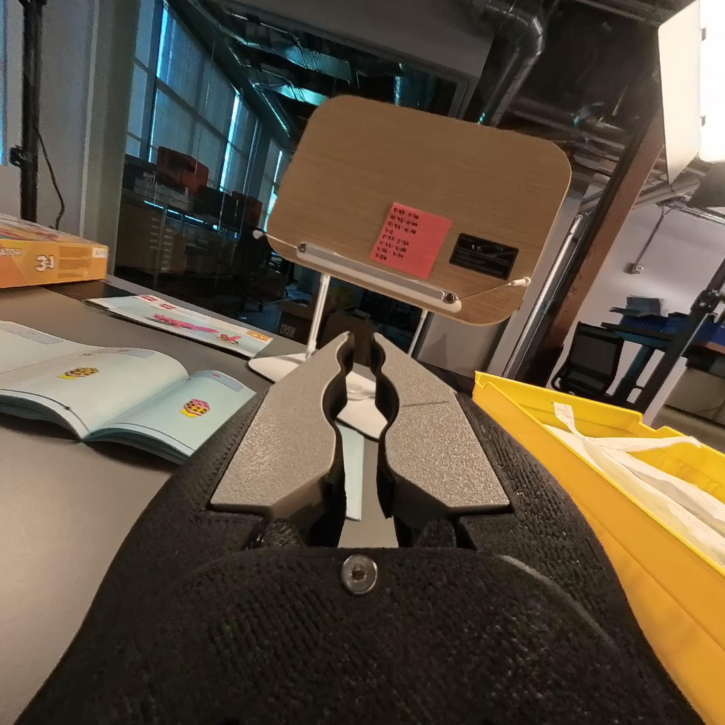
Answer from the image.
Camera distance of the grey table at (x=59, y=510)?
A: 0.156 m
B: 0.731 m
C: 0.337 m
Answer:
A
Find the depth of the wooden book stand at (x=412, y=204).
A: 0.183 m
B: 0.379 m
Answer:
B
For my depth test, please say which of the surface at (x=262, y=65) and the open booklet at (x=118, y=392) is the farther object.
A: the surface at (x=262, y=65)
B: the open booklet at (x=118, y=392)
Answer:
A
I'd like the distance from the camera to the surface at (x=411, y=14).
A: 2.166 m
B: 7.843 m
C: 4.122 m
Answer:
A
